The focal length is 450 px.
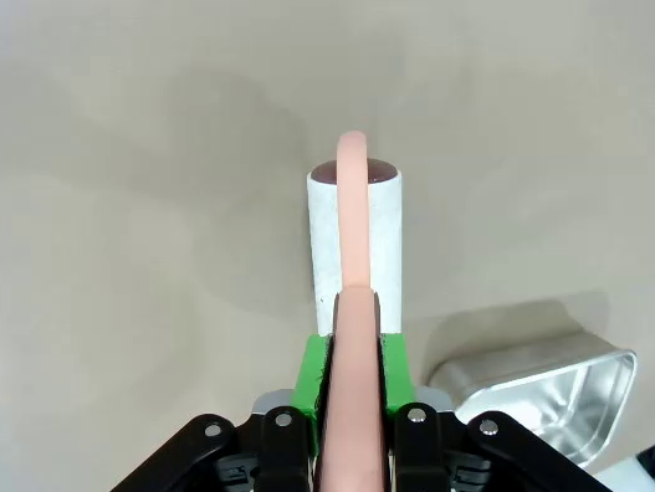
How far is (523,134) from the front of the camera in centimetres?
27.8

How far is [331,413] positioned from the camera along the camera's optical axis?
116 millimetres

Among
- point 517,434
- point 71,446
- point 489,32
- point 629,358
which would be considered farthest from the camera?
point 629,358

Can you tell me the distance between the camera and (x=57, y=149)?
22.0 cm

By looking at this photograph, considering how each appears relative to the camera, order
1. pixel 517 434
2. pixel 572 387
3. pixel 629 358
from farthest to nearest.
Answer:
pixel 572 387
pixel 629 358
pixel 517 434

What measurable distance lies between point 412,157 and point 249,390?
0.186 m

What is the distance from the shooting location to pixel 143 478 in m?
0.086

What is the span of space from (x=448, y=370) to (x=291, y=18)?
0.834 feet

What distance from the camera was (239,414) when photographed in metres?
0.296

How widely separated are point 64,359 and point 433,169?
10.58 inches

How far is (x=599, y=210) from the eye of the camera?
313 millimetres

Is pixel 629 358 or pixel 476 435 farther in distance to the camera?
pixel 629 358

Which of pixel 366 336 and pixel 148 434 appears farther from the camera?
pixel 148 434

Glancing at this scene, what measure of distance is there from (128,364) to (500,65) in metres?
0.308

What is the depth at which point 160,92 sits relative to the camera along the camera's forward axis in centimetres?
22.5

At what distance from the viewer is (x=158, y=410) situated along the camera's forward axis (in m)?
0.282

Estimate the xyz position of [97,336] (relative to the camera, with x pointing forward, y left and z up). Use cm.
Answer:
(25.7, 14.6, -5.7)

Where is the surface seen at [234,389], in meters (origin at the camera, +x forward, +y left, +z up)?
(0.289, 0.063, -0.096)

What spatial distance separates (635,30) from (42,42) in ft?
1.366

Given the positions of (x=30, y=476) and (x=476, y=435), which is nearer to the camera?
(x=476, y=435)

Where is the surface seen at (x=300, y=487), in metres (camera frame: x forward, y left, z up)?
(0.084, 0.006, -0.050)

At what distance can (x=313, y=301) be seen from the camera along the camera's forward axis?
28.2cm

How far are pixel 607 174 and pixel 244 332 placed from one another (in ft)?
0.964
